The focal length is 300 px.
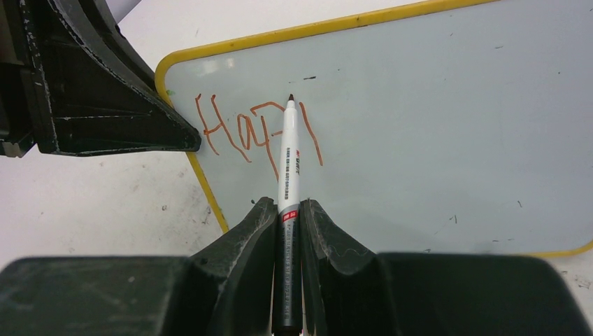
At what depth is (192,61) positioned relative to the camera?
0.17 meters

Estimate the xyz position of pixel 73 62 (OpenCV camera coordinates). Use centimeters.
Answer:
(-11.2, -5.3, 15.3)

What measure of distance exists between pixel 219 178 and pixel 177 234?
0.17m

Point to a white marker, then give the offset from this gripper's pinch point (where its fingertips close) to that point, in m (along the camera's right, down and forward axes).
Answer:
(289, 157), offset (0.001, -0.023, -0.004)

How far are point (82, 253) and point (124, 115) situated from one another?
0.28m

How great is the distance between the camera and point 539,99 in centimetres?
17.6

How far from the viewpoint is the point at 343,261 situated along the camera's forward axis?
0.07m

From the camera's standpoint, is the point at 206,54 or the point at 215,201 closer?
the point at 206,54

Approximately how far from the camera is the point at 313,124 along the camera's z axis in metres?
0.19

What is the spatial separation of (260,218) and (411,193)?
0.15 metres

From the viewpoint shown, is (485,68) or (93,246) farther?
(93,246)

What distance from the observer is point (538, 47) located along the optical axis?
0.16 m

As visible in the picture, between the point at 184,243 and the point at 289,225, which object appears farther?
the point at 184,243

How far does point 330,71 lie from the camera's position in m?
0.17

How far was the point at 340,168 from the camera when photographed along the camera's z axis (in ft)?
0.69

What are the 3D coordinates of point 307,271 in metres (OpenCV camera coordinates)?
(0.004, 0.031, 0.091)

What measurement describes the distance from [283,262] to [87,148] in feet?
0.46

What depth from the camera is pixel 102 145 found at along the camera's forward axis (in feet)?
0.58
